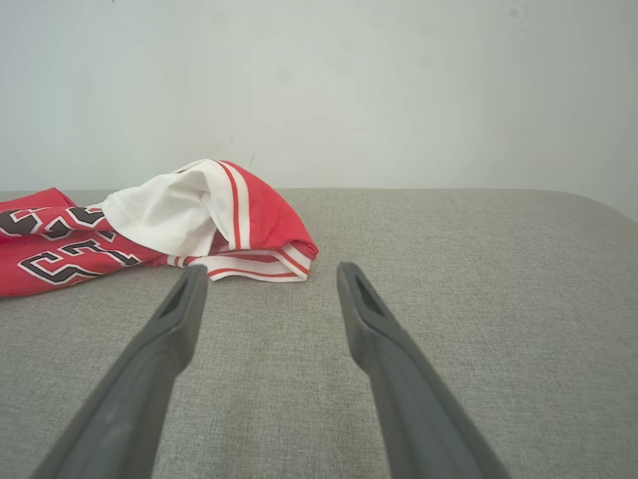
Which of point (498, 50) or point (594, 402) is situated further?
point (498, 50)

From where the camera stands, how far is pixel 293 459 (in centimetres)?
15.2

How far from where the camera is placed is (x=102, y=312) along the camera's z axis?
8.76 inches

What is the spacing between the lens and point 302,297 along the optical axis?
0.24 metres

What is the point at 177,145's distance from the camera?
1.909 feet

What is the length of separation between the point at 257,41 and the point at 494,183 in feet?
1.52

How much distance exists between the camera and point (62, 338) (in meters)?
0.20

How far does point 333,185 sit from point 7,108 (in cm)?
61.7

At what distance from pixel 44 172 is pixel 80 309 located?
1.821 feet

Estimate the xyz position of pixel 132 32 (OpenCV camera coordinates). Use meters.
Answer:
(-0.293, -0.328, 0.503)

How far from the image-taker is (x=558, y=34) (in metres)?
0.51

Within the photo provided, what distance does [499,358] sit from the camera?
20.4 centimetres

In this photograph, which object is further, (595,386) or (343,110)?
(343,110)

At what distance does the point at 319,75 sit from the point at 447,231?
1.134 feet

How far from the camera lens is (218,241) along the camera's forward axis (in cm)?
26.2

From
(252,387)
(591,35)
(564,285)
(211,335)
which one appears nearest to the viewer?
(252,387)

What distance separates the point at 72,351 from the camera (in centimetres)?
19.4

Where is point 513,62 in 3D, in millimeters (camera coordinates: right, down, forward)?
(288, -262, 527)

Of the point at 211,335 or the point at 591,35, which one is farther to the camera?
the point at 591,35

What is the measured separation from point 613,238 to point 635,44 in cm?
37.0

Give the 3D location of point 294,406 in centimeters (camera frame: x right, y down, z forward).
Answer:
(-1.3, 9.2, 17.3)

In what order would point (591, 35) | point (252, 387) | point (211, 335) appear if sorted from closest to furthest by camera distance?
point (252, 387), point (211, 335), point (591, 35)

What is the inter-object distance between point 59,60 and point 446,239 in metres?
0.66
